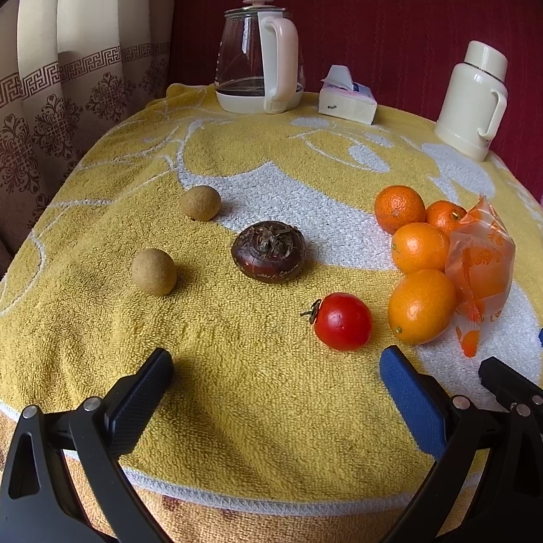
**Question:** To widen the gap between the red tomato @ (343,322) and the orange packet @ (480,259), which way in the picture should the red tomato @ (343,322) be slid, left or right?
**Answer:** Left

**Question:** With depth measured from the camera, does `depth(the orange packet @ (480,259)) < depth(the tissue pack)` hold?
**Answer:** Yes

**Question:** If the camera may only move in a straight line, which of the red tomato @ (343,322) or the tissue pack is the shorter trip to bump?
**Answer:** The red tomato

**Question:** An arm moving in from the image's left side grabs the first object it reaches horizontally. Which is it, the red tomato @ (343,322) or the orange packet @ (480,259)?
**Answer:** The red tomato

